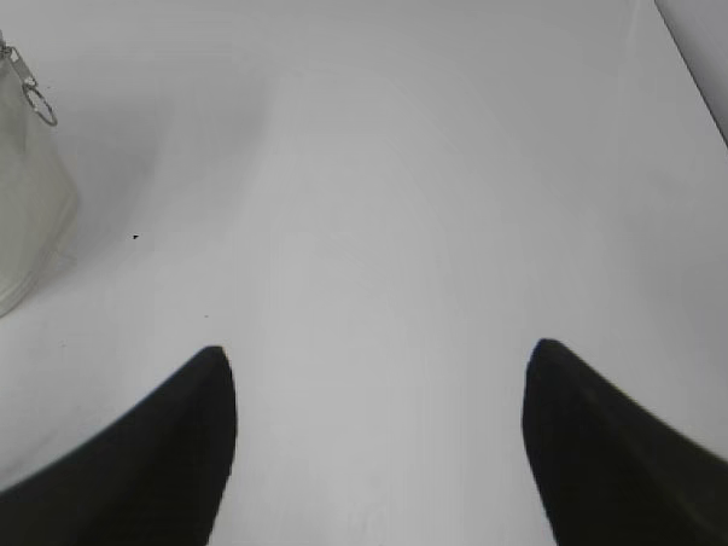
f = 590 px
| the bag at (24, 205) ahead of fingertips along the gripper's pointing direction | 0.246 meters |
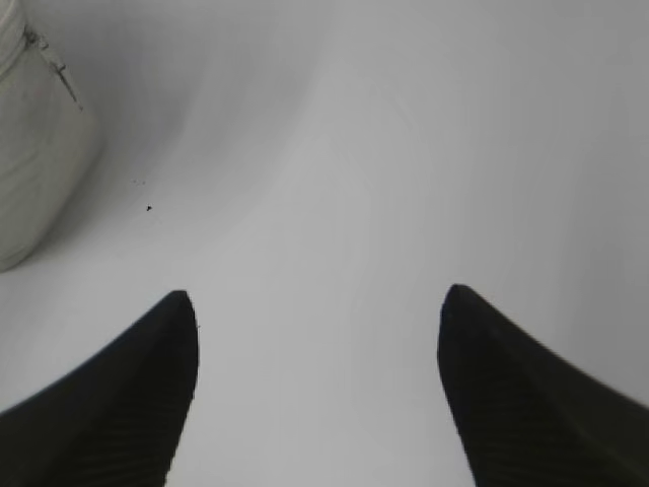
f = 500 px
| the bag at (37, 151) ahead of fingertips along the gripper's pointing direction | 0.164 meters |
